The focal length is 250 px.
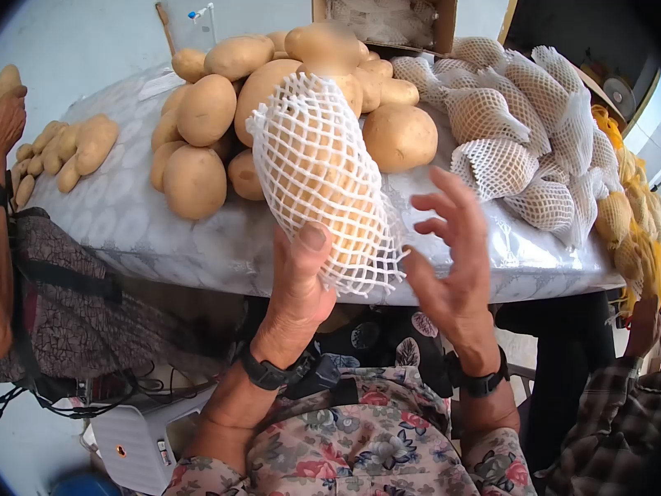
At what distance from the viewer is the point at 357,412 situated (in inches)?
10.11

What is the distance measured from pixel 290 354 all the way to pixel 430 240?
7.81 inches

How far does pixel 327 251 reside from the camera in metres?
0.155

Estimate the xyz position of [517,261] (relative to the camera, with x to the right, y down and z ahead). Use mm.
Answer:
(249, 16, 271)

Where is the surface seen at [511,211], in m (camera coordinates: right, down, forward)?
(0.268, -0.055, 0.302)

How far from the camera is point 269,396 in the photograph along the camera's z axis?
0.236 meters

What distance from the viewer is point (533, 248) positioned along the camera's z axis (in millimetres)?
273

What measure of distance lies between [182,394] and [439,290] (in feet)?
2.536

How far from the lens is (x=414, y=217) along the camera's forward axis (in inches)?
11.73

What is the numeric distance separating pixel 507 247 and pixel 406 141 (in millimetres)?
188

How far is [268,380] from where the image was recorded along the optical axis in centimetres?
21.8

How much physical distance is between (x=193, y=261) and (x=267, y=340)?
0.164m

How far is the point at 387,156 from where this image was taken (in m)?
0.272

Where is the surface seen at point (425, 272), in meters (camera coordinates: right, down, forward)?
(0.073, 0.018, 0.187)

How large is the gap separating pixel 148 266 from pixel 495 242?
1.621ft

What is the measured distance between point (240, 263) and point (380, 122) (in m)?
0.235

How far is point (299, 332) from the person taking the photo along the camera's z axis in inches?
8.20

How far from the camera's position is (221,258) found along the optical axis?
0.942 feet
